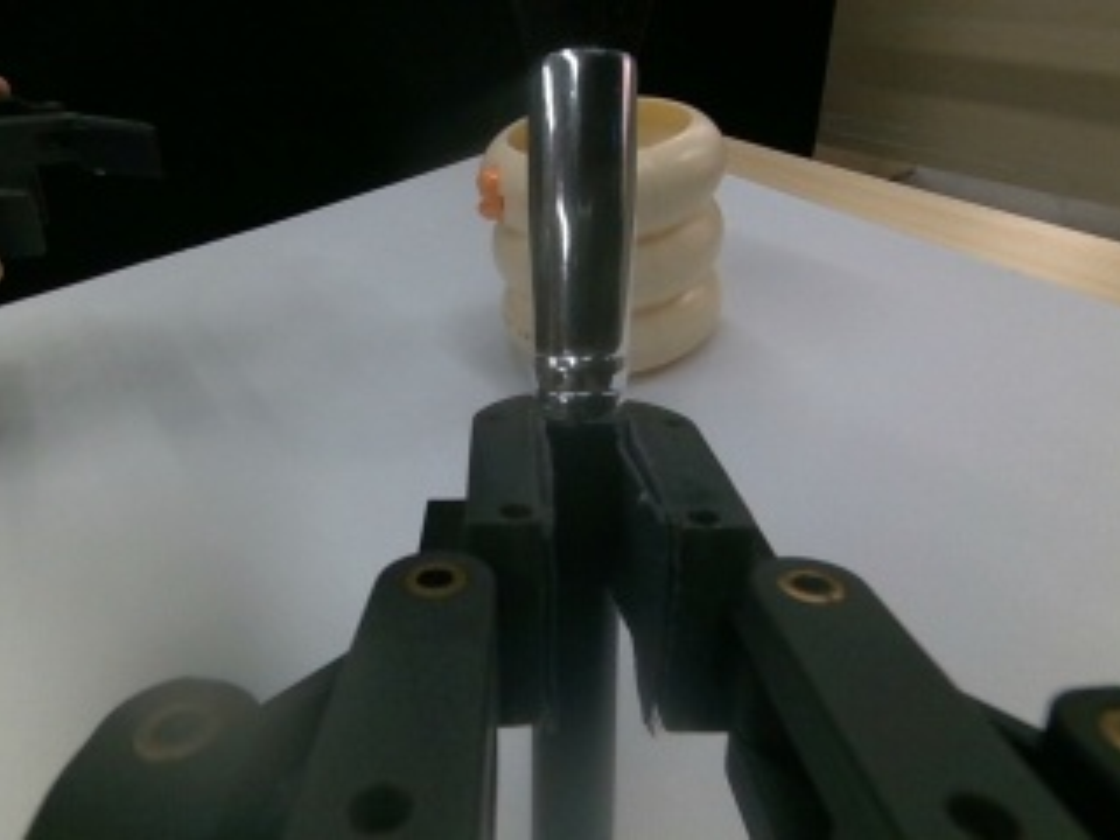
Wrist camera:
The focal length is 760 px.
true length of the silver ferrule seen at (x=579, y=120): 3.9 centimetres
